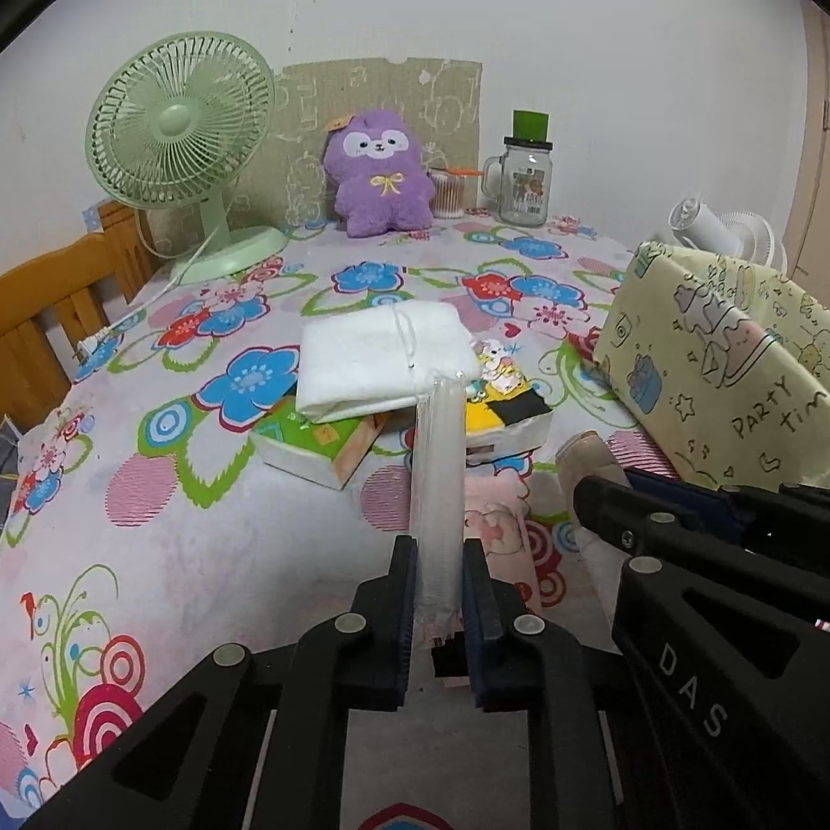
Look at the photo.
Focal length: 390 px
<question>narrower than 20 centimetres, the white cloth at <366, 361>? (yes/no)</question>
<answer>yes</answer>
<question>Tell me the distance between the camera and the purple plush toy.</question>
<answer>The camera sees the purple plush toy at a depth of 42.0 centimetres.</answer>
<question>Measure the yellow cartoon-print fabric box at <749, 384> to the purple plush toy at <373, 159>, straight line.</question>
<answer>The actual distance between the yellow cartoon-print fabric box at <749, 384> and the purple plush toy at <373, 159> is close to 50.9 centimetres.</answer>
